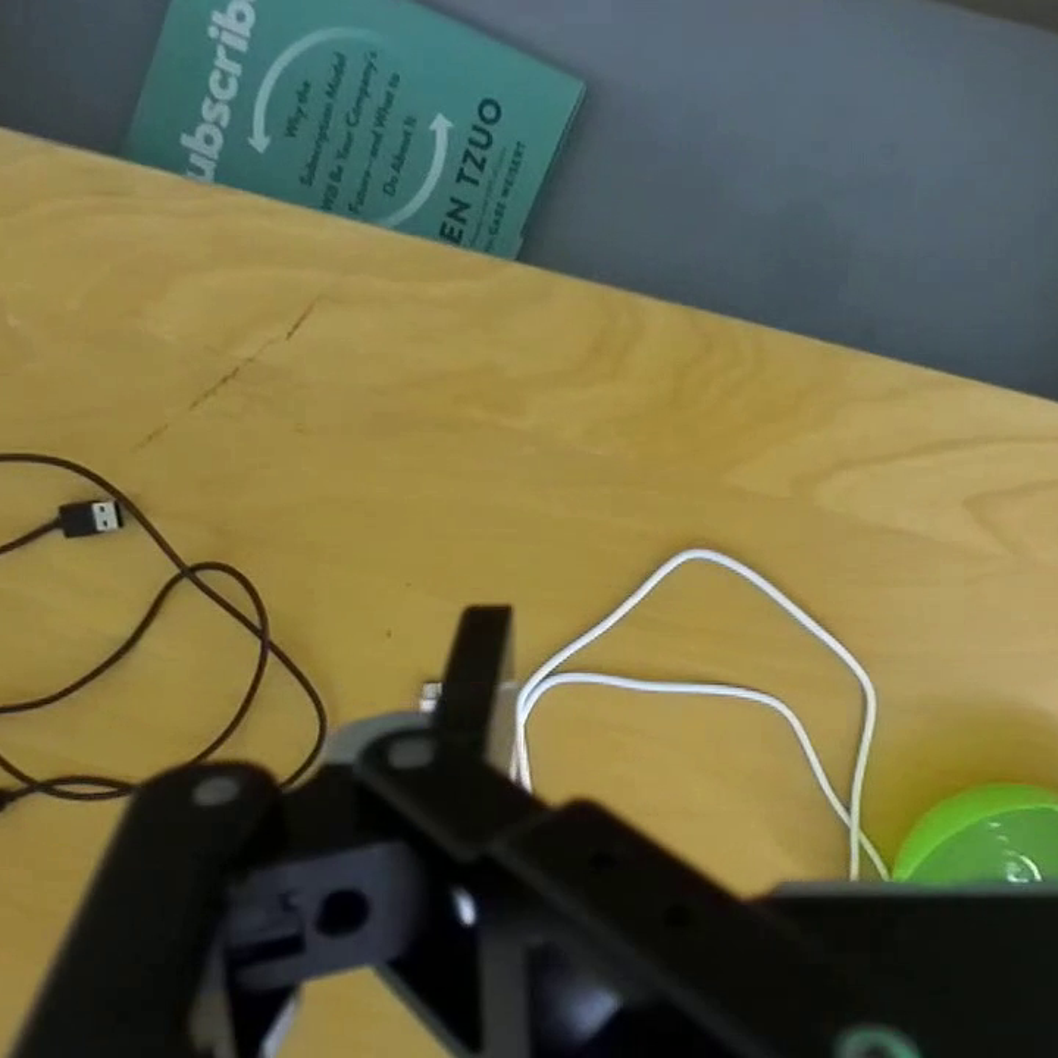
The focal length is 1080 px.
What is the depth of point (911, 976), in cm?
8.5
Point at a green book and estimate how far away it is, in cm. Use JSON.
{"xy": [348, 108], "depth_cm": 61.8}
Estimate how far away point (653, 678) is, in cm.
47.2
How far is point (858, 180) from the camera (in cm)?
63.2
